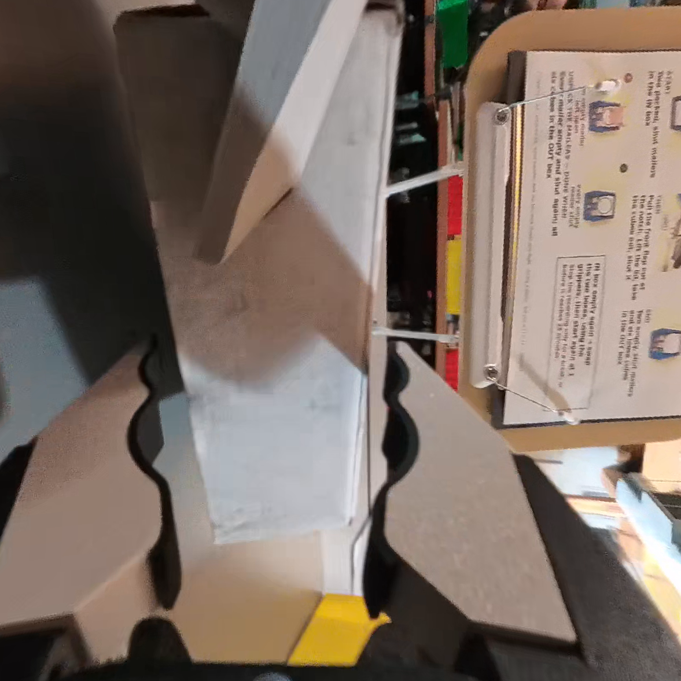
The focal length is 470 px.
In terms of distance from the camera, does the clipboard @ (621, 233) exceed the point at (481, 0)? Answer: No
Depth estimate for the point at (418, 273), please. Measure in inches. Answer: 81.6 inches, roughly.
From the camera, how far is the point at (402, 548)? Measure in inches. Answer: The camera is 2.8 inches from the point at (402, 548).
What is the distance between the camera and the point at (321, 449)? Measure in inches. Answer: 5.3 inches.
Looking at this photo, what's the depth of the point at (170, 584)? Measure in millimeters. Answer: It's 71 millimeters away.
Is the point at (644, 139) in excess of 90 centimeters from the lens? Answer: No
